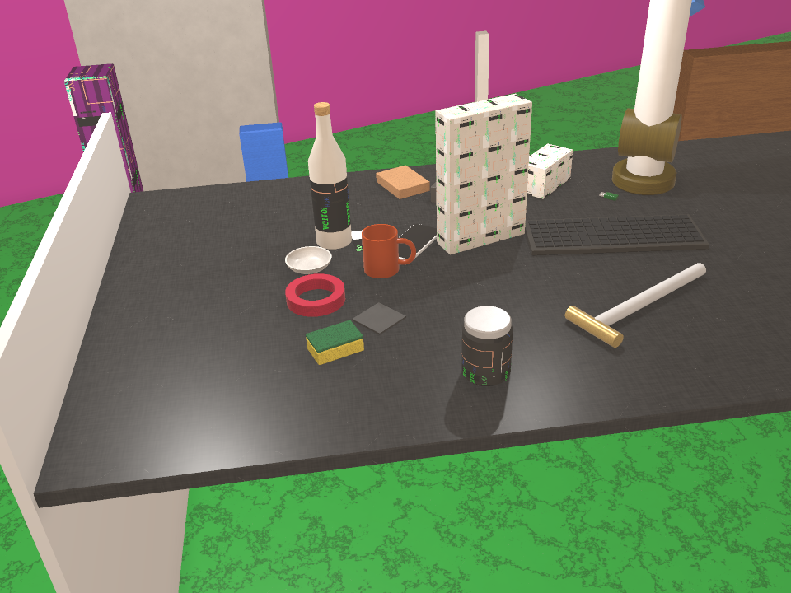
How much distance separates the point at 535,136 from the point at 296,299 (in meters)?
3.157

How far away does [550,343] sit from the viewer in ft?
4.510

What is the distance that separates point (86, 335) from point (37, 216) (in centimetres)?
263.5

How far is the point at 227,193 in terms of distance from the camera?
75.68 inches

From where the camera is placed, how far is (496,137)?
1542mm

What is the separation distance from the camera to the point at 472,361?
1264 millimetres

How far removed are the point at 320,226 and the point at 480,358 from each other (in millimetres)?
552

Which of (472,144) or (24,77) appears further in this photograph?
(24,77)

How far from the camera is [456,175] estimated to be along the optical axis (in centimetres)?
154.5

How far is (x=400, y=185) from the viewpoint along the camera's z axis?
186.4cm

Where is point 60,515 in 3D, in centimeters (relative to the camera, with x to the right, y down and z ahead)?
(-51.7, 33.9, 122.8)

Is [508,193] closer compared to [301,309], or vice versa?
[301,309]

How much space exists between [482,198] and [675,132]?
1.610 ft

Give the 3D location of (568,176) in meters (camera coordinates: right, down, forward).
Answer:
(0.412, -0.286, 1.902)

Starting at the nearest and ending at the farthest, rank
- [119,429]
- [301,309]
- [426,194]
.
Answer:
[119,429]
[301,309]
[426,194]

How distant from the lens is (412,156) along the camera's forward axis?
418.9 centimetres

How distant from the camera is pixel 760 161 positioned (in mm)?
1957
